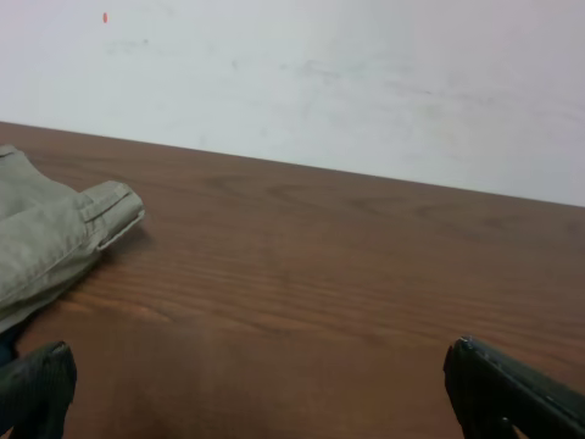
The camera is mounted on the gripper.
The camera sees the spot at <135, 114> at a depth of 57.2 cm.
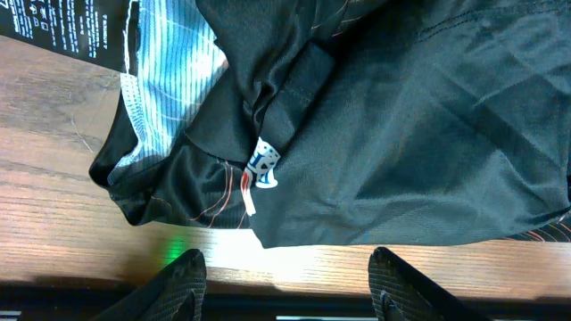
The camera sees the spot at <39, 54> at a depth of 12.4 cm.
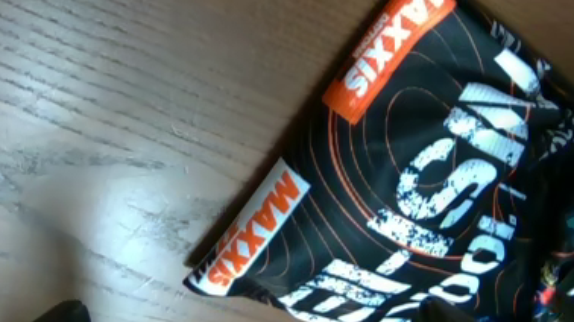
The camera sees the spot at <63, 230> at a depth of 24.3 cm.
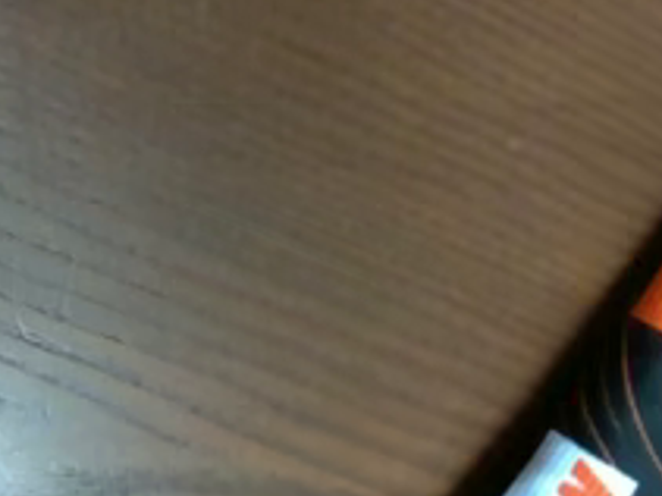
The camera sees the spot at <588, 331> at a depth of 27.6 cm.
